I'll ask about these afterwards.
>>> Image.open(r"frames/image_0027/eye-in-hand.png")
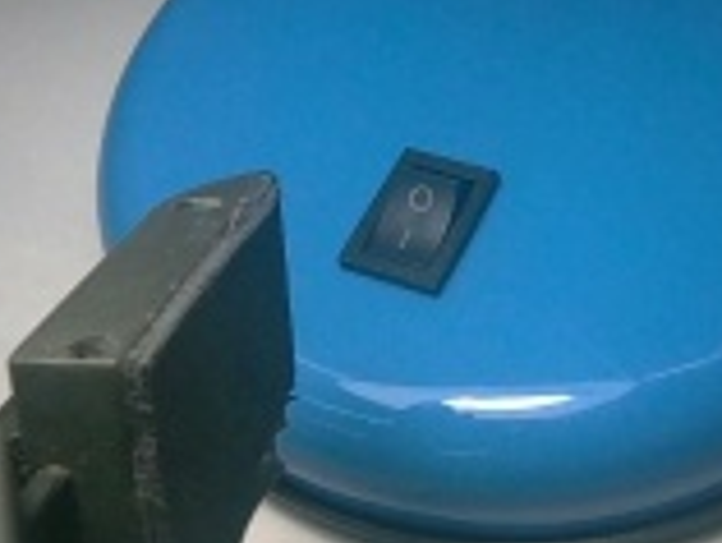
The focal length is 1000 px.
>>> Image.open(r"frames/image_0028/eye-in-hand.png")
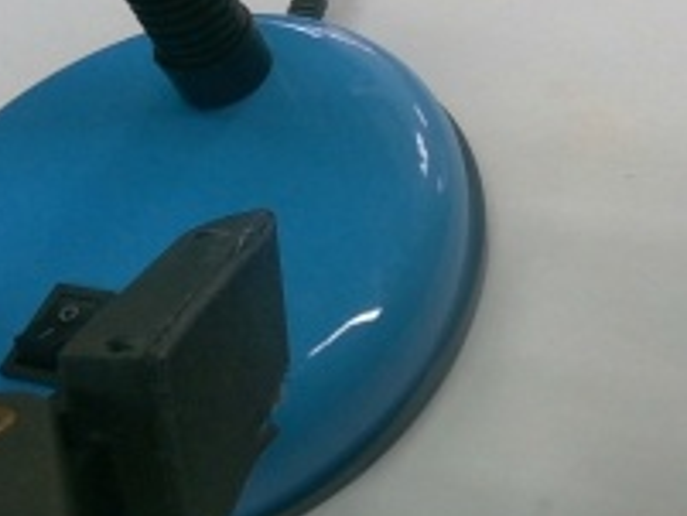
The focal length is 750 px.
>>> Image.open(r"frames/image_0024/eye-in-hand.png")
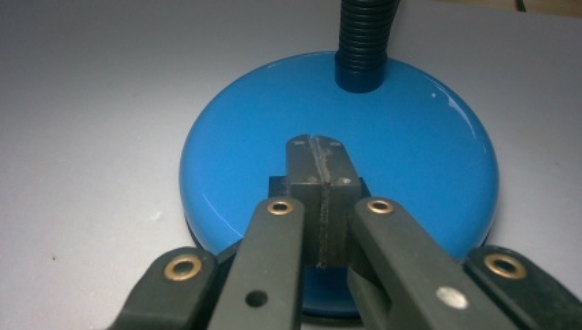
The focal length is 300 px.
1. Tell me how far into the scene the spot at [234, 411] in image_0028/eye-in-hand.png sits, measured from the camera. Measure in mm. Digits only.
86
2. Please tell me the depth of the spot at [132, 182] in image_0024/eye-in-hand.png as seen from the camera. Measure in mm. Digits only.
151
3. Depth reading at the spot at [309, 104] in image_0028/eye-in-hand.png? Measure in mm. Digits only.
176
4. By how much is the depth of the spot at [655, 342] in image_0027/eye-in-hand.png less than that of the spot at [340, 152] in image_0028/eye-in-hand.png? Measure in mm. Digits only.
44
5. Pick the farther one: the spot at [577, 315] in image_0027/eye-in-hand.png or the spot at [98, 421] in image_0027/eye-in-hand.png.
spot at [577, 315] in image_0027/eye-in-hand.png
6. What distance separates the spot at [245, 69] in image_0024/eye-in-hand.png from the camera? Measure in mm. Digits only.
205
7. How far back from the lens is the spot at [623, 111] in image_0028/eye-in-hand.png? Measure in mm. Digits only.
181
